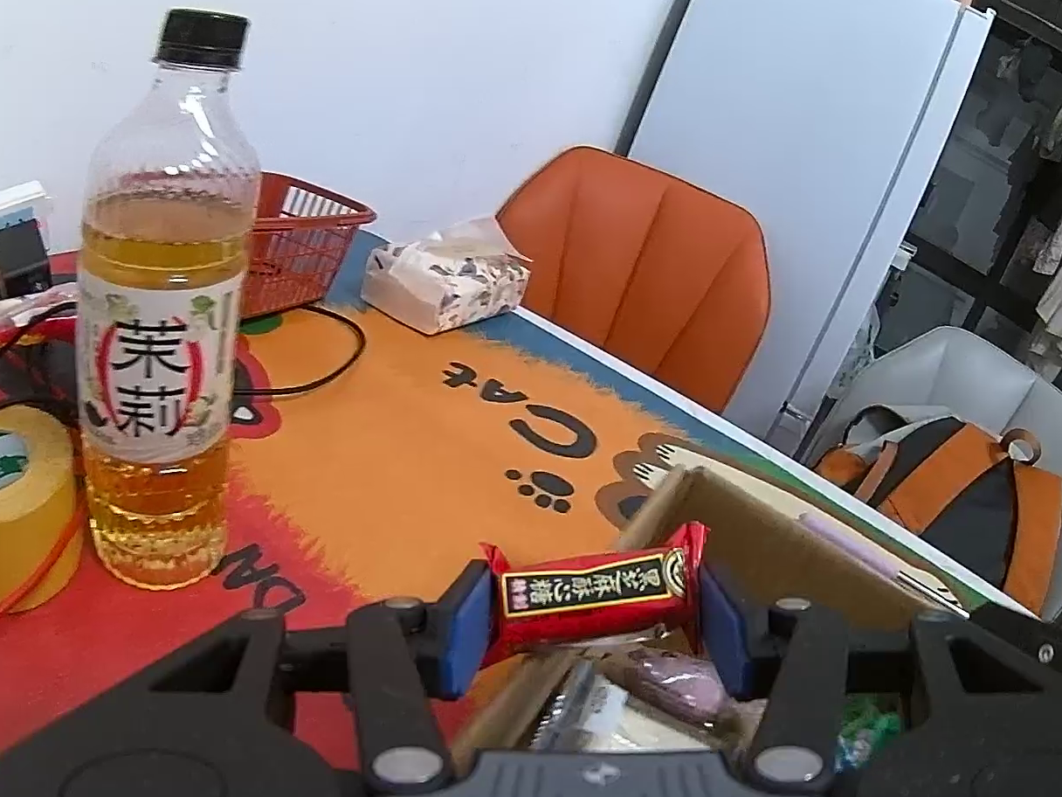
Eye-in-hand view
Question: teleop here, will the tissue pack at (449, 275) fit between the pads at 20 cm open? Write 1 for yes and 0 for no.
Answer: 1

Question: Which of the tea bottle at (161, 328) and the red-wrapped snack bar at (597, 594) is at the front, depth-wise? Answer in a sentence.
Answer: Weighing the tea bottle at (161, 328) against the red-wrapped snack bar at (597, 594) for camera distance, the nearer is the red-wrapped snack bar.

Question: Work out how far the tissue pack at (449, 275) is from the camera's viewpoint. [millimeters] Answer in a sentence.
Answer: The depth of the tissue pack at (449, 275) is 533 mm.

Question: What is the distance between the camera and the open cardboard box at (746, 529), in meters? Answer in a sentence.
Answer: The open cardboard box at (746, 529) lies at roughly 0.269 m from the camera.

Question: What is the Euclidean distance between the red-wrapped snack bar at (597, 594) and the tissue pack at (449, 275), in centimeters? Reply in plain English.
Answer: Straight-line distance, the red-wrapped snack bar at (597, 594) to the tissue pack at (449, 275): 44.5 cm.

